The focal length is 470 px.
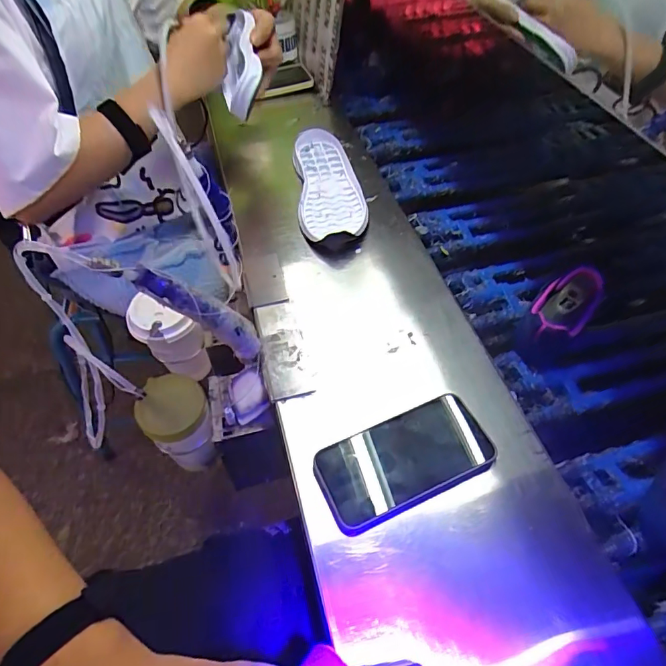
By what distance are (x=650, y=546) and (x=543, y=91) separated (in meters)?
0.904

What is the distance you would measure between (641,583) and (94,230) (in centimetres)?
83.5

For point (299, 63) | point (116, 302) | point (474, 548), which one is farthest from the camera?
point (299, 63)

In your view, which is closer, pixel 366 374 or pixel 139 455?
pixel 366 374

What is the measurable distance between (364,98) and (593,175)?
483mm

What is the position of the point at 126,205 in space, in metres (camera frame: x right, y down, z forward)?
(-0.312, -0.193, 0.704)

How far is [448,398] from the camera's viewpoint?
0.473m

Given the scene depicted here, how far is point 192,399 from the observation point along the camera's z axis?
53.8 cm

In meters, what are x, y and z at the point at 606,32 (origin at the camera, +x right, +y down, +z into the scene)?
(0.420, -0.461, 0.715)

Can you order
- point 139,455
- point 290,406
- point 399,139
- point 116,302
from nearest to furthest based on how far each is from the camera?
point 290,406 < point 116,302 < point 399,139 < point 139,455

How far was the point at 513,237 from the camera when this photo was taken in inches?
28.28

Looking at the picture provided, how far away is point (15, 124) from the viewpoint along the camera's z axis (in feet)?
1.578

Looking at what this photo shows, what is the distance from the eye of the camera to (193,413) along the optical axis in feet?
1.723

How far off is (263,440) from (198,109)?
79.5 cm

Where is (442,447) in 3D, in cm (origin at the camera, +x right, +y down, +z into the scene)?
(10.4, 10.8, 44.1)

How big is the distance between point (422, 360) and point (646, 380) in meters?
0.279

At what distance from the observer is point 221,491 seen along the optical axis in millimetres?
1190

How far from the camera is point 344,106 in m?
0.960

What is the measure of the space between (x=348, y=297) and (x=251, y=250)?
0.548 feet

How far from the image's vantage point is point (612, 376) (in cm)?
55.8

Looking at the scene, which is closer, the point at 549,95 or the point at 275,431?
the point at 275,431

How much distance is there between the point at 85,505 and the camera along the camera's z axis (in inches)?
47.92
